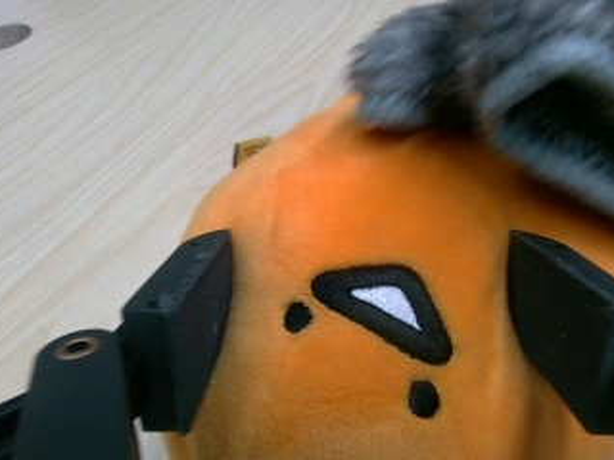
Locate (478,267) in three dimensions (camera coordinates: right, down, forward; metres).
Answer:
(0.037, 0.008, 0.088)

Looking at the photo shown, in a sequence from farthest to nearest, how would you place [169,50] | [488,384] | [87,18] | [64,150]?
[87,18], [169,50], [64,150], [488,384]

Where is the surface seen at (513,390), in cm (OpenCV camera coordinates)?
(4.2, 3.2, 8.1)

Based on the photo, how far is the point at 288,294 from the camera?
9.0cm

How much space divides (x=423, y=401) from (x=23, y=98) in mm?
337

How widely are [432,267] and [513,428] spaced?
0.035m

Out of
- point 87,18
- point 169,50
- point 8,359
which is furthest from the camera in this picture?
point 87,18

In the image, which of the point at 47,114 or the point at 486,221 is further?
the point at 47,114

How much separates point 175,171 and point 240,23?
0.594ft

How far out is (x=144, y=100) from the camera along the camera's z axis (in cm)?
29.0

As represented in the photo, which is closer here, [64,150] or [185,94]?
[64,150]

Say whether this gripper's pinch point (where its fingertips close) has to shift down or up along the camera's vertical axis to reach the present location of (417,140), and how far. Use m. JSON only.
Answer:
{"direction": "up", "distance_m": 0.028}

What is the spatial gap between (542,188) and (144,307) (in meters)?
0.085

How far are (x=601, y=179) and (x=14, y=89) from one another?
0.366 metres

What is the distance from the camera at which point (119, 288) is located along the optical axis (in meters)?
0.195

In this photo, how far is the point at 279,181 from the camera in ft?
0.317

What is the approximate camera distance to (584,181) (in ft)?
0.263

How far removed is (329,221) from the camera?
91mm

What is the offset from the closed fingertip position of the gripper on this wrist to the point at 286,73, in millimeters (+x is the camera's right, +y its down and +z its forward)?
(-30, -119, 186)

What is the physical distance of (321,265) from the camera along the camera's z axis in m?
0.090

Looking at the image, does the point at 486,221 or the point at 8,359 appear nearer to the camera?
the point at 486,221

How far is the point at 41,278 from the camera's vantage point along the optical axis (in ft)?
0.661

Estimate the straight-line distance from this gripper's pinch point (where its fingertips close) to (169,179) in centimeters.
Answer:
16.0

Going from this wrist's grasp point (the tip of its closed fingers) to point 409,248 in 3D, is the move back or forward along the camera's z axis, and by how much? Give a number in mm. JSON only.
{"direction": "back", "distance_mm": 24}

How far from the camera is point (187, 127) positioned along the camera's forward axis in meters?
0.267

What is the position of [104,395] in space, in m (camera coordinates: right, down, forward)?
(-0.026, 0.021, 0.055)

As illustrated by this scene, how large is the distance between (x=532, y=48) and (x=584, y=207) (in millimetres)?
36
